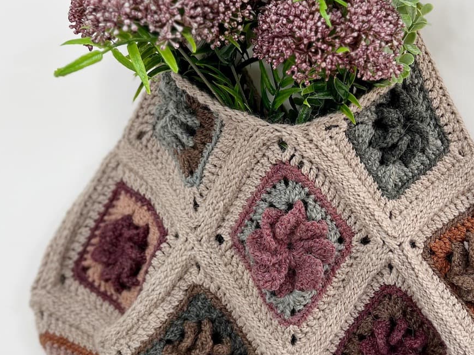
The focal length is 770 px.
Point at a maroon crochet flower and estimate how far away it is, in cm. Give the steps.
Location: (290, 251)
Endpoints: (290, 291), (296, 201)
Span in the image = sqrt((296 - 290)^2 + (291 - 201)^2) = 90 px
Actual span: about 6.7 cm
Distance from the camera = focal length * actual span / span in the image = 770 * 6.7 / 90 = 57.3 cm
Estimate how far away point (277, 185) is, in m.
0.59
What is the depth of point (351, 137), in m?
0.59
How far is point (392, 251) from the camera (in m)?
0.59
